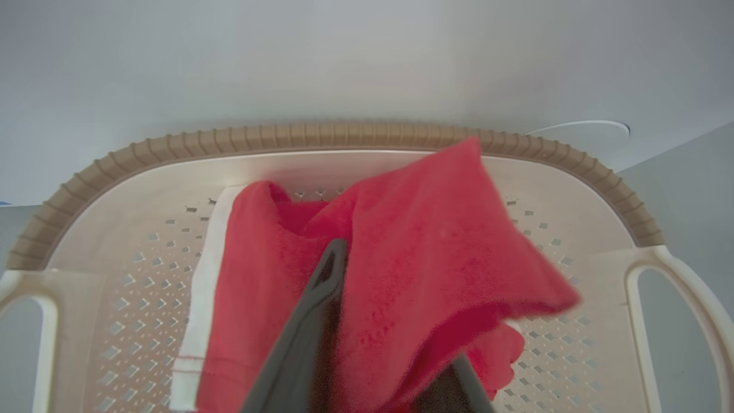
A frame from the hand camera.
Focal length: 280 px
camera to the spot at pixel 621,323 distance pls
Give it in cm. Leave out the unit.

15.4

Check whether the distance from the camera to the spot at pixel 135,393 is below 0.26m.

yes

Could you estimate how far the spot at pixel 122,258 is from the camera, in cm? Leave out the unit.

15.2

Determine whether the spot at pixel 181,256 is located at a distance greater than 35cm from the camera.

no

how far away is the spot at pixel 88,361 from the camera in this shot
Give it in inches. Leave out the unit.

5.2

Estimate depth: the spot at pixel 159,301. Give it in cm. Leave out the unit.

17.0

